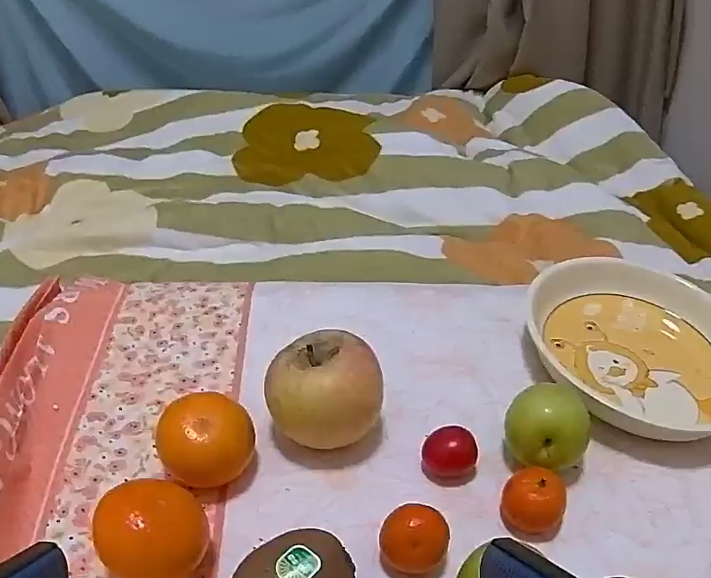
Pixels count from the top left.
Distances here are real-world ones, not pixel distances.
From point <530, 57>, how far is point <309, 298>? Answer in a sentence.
It's about 108.6 centimeters.
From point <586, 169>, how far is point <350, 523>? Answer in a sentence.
It's about 104.2 centimeters.
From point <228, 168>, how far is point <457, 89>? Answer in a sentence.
It's about 67.3 centimeters.
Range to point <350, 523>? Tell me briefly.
Maybe 34.8 centimeters.
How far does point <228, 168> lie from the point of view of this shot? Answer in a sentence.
It's about 109.9 centimeters away.
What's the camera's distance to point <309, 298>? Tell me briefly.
52.3 centimeters or so.
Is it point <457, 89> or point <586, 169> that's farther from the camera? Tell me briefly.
Point <457, 89>.
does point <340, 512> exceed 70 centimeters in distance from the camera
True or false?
false
